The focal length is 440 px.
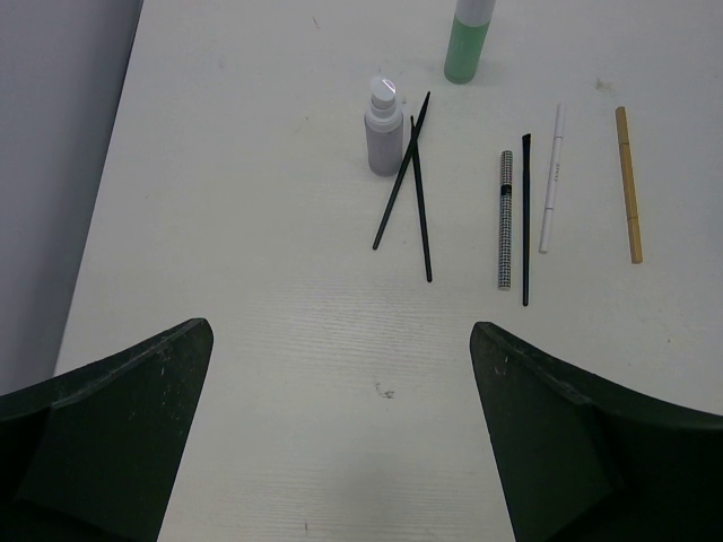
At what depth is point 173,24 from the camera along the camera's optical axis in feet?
1.519

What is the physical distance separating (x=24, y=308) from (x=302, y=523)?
297mm

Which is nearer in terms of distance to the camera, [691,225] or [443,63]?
[691,225]

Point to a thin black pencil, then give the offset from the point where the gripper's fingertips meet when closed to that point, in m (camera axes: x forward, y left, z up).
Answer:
(525, 220), offset (0.236, -0.153, 0.067)

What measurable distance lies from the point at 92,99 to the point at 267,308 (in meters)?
0.290

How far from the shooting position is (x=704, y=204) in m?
0.382

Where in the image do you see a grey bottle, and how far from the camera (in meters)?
[384,125], 0.327 meters

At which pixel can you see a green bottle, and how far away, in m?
[465, 38], 0.372 m

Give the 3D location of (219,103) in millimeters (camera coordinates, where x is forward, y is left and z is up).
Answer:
(434, 136, 173)

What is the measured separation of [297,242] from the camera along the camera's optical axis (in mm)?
393

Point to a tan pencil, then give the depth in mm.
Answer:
(629, 186), 385 mm

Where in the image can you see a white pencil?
[550, 182]

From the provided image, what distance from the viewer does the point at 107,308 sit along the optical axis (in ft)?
1.270

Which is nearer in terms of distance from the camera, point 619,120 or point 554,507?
point 554,507

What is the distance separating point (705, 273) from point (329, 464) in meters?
0.349

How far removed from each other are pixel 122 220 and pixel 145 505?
1.192 ft

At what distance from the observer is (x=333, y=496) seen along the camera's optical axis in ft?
1.114

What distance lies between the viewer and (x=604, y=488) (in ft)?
0.229

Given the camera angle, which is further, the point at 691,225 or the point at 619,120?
the point at 619,120

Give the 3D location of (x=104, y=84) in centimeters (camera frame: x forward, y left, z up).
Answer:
(45.8, 26.5, 20.4)

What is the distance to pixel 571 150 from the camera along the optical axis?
0.402m

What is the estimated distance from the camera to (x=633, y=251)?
372mm
